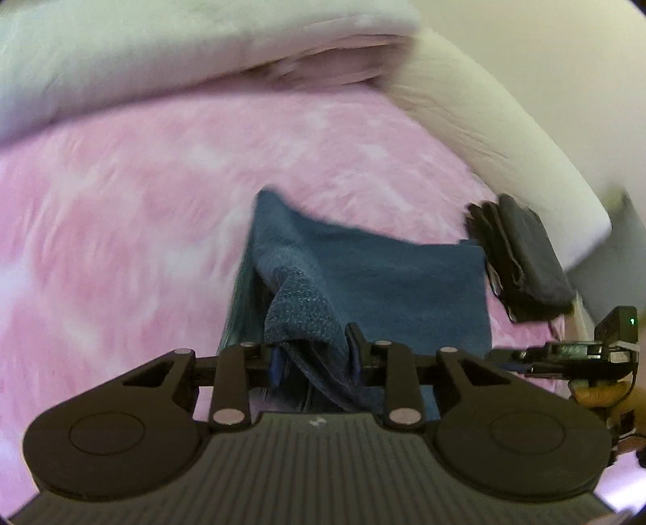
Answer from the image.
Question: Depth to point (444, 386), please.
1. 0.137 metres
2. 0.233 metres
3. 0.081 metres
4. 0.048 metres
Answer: 3

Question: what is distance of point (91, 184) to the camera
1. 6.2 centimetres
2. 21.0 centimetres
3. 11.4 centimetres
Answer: 2

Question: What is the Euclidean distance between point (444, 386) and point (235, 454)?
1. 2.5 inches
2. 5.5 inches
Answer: 1

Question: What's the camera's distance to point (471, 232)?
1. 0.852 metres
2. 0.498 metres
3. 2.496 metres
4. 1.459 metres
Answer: 2

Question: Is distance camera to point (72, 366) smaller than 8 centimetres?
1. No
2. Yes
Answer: 1

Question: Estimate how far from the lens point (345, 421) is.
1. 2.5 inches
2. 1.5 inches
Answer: 1

